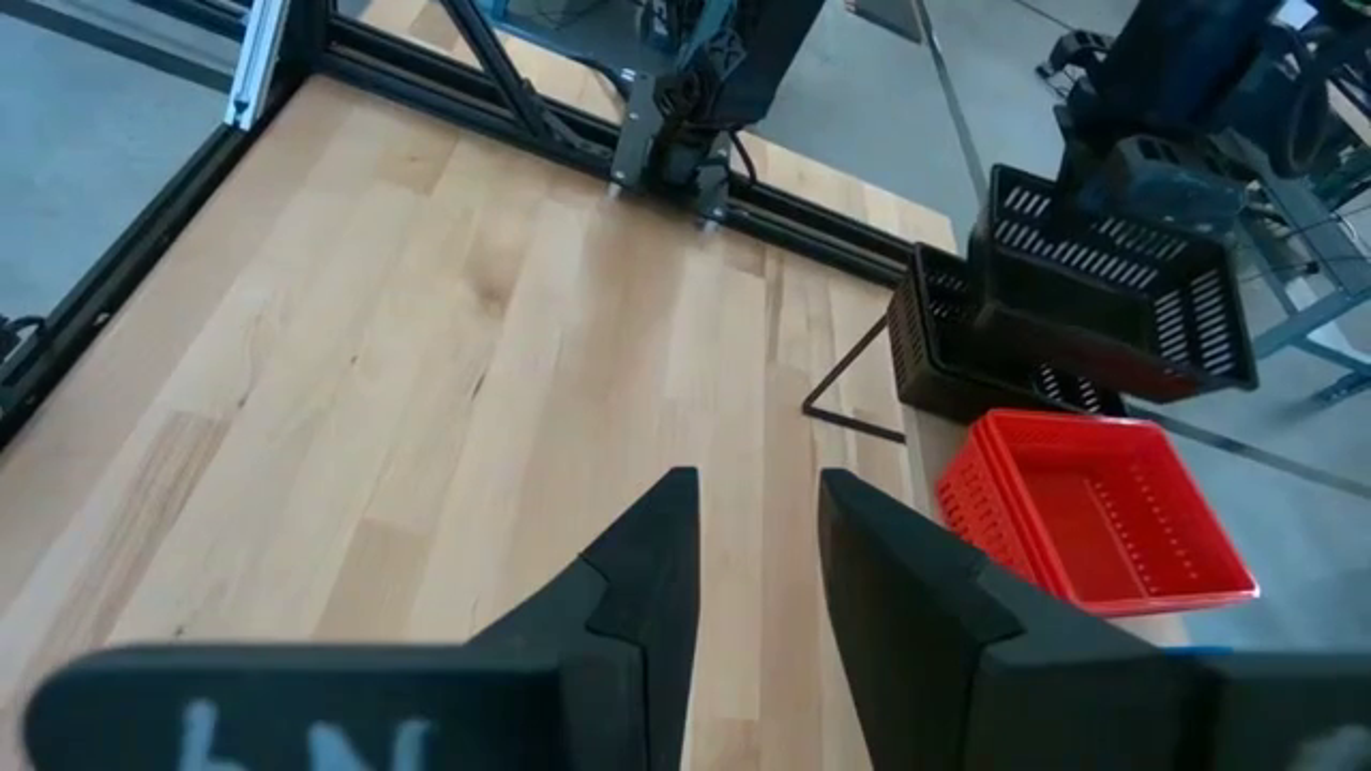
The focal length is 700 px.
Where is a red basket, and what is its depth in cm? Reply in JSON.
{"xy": [1067, 493], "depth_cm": 45.6}
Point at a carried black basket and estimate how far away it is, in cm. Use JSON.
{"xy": [1110, 298], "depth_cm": 48.5}
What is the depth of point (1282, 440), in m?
2.51
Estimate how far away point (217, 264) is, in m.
0.49
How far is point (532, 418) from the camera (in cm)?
51.7
